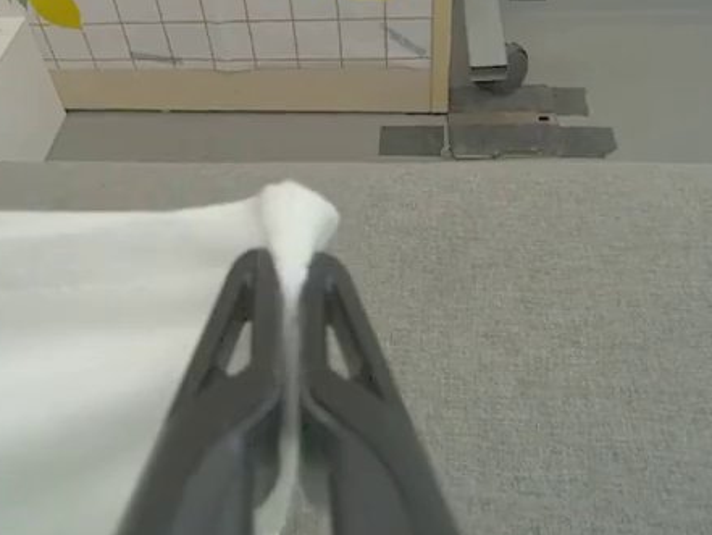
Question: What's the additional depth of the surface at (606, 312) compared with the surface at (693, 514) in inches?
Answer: 2.0 inches

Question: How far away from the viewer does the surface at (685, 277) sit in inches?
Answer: 12.7 inches

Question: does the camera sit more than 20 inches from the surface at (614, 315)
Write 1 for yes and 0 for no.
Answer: 0

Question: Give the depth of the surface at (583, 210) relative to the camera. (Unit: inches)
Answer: 13.8 inches

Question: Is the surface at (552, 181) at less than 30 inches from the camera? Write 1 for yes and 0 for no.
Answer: 1

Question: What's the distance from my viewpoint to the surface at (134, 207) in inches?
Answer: 14.2 inches

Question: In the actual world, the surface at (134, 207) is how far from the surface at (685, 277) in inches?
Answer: 9.2 inches

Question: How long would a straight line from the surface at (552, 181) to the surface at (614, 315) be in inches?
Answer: 3.3 inches

